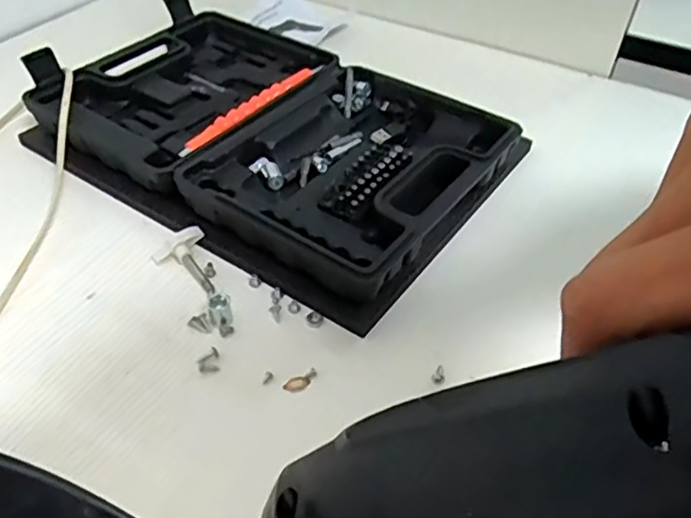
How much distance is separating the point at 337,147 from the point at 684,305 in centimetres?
37.9

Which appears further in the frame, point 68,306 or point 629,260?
point 68,306

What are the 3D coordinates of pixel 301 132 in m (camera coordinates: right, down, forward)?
(-0.034, -0.098, 0.475)

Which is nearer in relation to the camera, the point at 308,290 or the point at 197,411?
the point at 197,411

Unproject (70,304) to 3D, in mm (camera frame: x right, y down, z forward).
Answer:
(-173, 29, 380)

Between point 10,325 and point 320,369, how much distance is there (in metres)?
0.190

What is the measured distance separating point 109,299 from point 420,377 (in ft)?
0.661

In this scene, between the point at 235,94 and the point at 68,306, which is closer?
the point at 68,306

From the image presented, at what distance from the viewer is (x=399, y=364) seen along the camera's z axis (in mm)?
351

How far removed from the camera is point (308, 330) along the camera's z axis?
1.207 feet

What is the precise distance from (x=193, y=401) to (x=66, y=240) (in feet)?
0.559

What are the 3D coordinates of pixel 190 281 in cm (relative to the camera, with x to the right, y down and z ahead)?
(-10.1, 1.5, 39.3)

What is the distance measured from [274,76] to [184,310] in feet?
0.873

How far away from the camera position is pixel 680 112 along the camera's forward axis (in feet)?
1.913

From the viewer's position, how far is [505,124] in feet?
1.548

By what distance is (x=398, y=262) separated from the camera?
371 millimetres

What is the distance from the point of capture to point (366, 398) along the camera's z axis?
33.3cm

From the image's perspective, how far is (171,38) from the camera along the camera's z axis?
0.560 m

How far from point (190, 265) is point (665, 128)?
476mm

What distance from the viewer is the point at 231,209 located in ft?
1.279

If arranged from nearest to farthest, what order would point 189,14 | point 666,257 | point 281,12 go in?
point 666,257 < point 189,14 < point 281,12

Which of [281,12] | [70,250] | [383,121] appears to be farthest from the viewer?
[281,12]

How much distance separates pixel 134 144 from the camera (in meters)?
0.453
